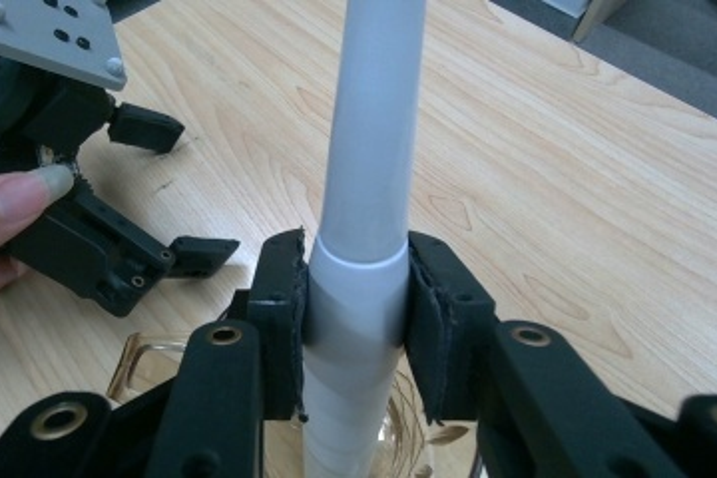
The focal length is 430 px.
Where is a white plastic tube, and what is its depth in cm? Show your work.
Location: (359, 253)
Opposite edges: (317, 235), (404, 242)
Size in pixels = √((404 − 317)² + (242 − 235)²) = 87 px
Actual size ≈ 1.7 cm
Distance = focal length × actual size / size in pixels = 430 × 1.7 / 87 = 8.4 cm
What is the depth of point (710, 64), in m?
1.150
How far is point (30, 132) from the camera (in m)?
0.160
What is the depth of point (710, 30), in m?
1.214
